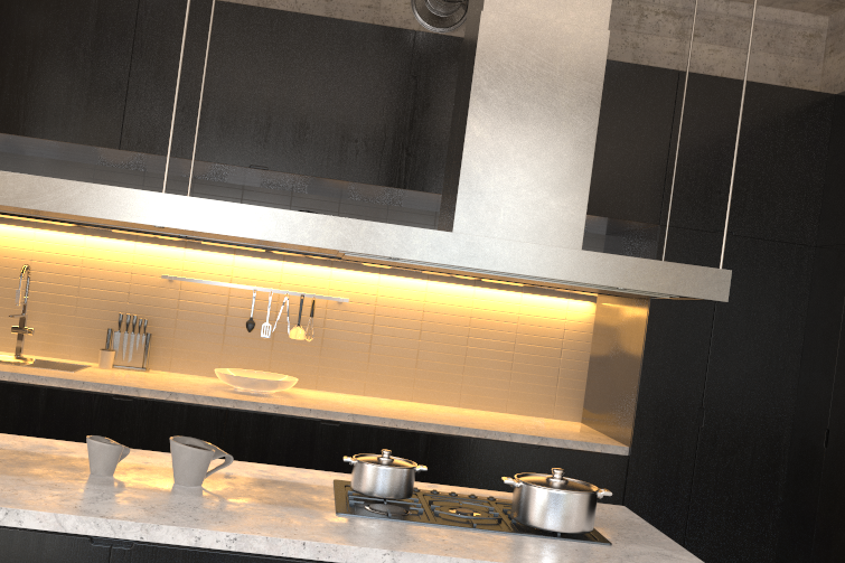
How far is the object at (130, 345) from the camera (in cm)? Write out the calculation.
Edge pixels: (126, 313), (127, 370)
Physical span ≈ 34.3 cm
Span in pixels = √((127 − 126)² + (370 − 313)²) = 57 px
Focal length ≈ 990 px
Distance = focal length × physical span ÷ span in pixels = 990 × 34.3 ÷ 57 = 595.7 cm
